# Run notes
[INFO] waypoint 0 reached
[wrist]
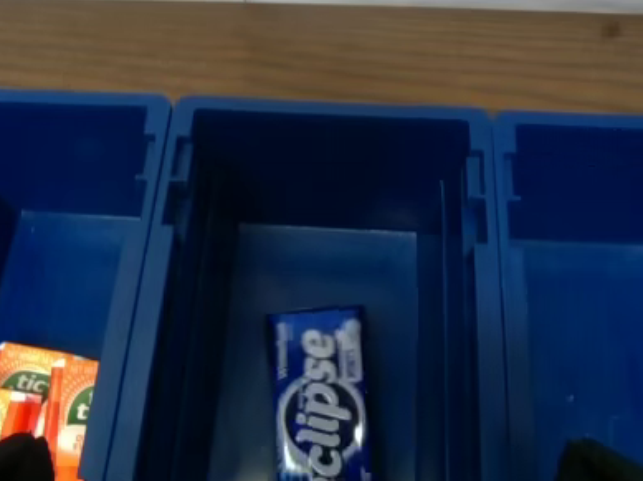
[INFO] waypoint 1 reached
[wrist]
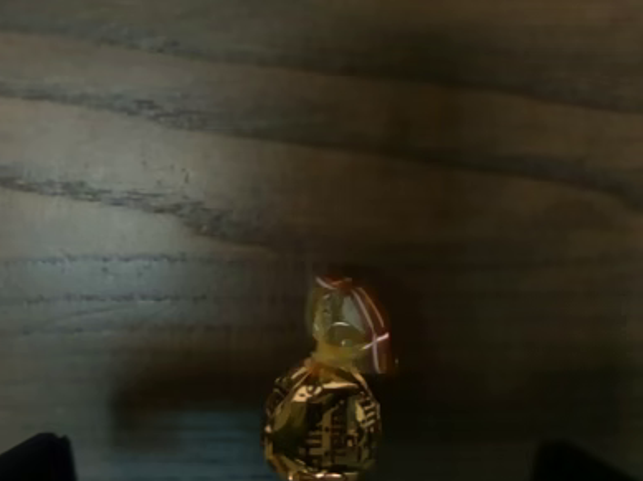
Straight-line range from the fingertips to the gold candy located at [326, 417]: 0.5 centimetres.
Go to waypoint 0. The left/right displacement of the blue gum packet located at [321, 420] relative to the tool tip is 0.3 centimetres to the right.
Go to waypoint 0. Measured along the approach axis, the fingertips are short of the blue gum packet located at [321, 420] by 6.9 centimetres.
